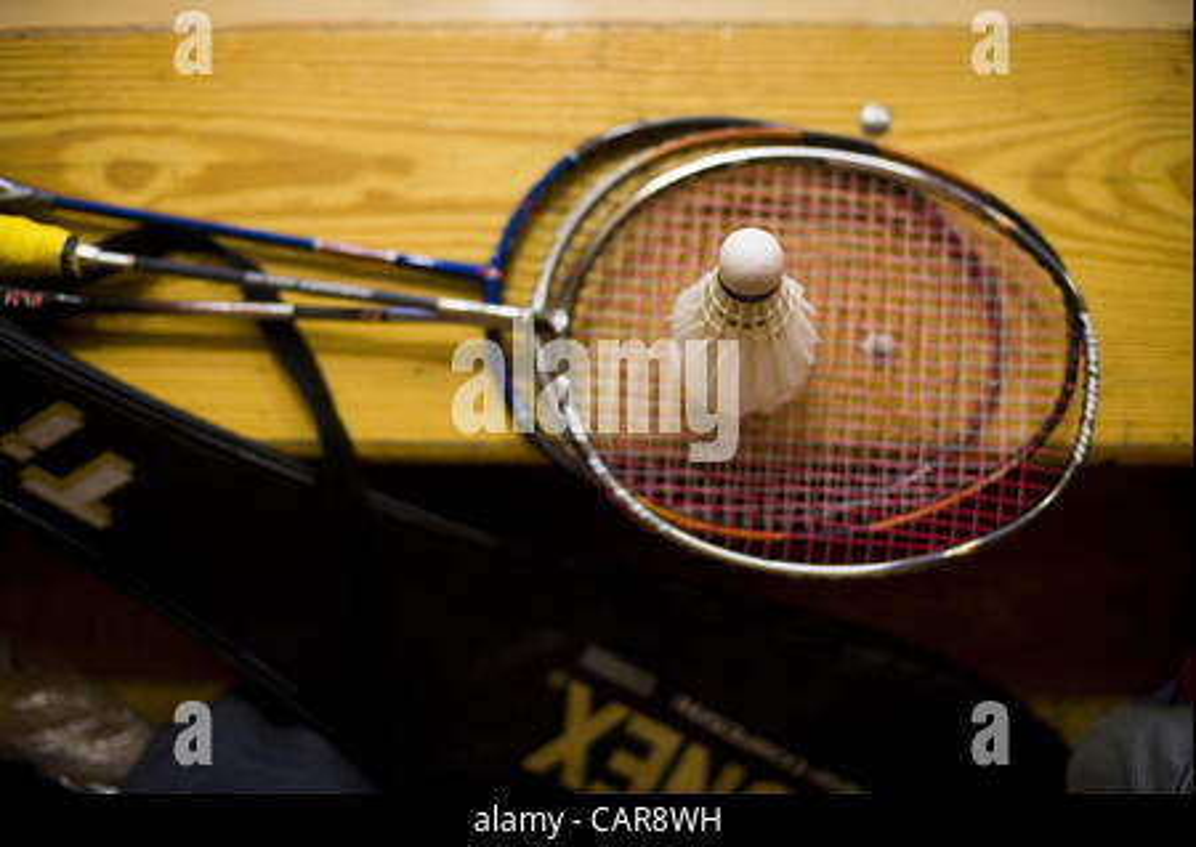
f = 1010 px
[request] Any idea how wide the shuttlecock cork tip is?
[reply] 3 cm
[request] How much is the width of the shuttlecock?
[reply] 7 cm
[request] I need the width of the racket head at (859,410).
[reply] 20 cm
